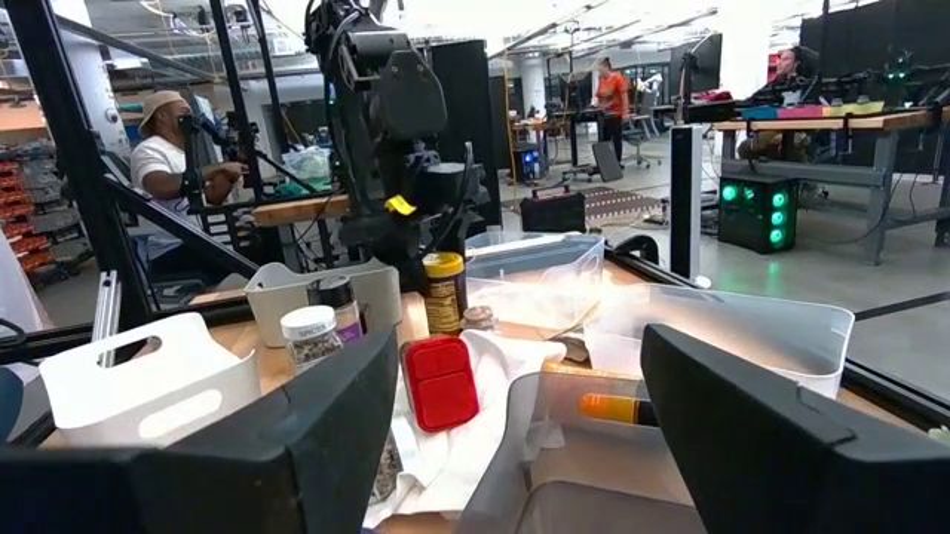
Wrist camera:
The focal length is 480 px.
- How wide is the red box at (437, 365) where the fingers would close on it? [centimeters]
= 4.9
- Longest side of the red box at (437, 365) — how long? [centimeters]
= 6.9
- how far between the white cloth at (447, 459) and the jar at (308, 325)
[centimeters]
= 15.9
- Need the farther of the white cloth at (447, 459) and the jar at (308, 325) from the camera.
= jar
